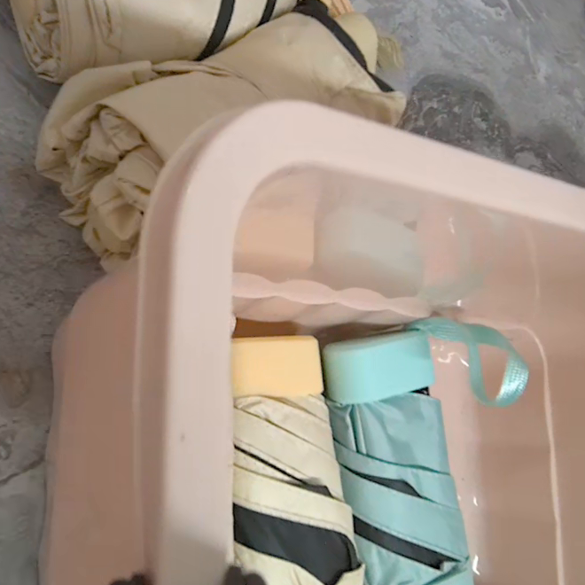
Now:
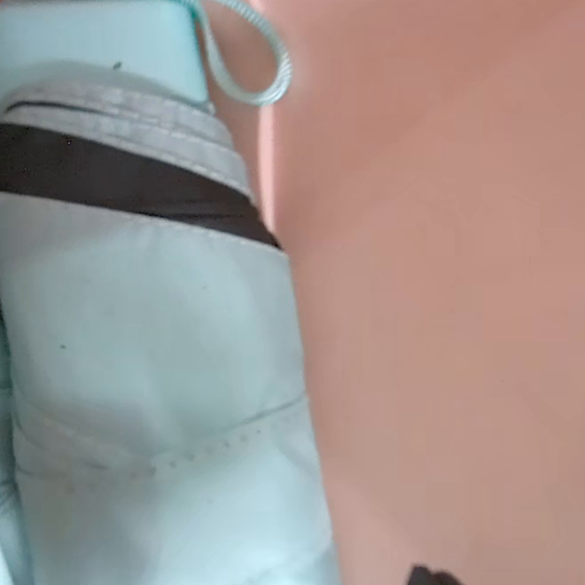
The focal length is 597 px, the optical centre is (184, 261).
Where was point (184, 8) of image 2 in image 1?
[515, 353]
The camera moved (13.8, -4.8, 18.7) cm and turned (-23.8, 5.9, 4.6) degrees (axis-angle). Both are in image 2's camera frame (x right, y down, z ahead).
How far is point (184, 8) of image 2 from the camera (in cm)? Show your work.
Match in image 1: (515, 353)
Lens distortion: small, but non-square pixels can throw off triangulation
Depth ~ 13.0 cm
